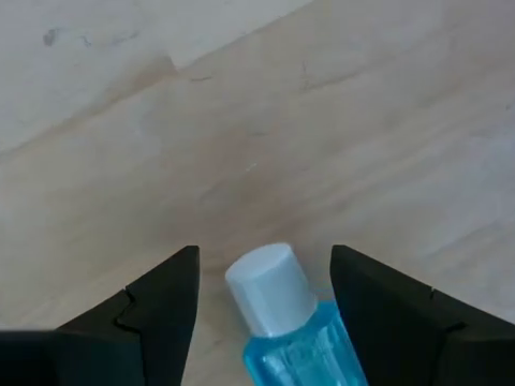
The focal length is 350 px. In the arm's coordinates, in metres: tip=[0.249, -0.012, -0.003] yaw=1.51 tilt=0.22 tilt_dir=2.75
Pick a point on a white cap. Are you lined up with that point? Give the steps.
White cap: pixel (275, 298)
Spot straight below the gripper: (263, 256)
Offset right in the image ≈ 0.004 m
Offset up in the image ≈ -0.012 m
Image right, in the arm's axes = (cos(yaw), sin(yaw)) = (cos(1.51), sin(1.51)) = (0.061, 0.998)
Image up, in the arm's axes = (-sin(yaw), cos(yaw)) = (-0.998, 0.061)
Move = offset right × image right + offset up × image up = 0.004 × (0.061, 0.998) + (-0.012) × (-0.998, 0.061) = (0.012, 0.003) m
Target = tip + move = (0.249, -0.012) + (0.012, 0.003) = (0.261, -0.009) m
Length of the move = √(0.012² + 0.003²) = 0.012 m
Lined up (within 0.02 m)? 0.012 < 0.02, so yes
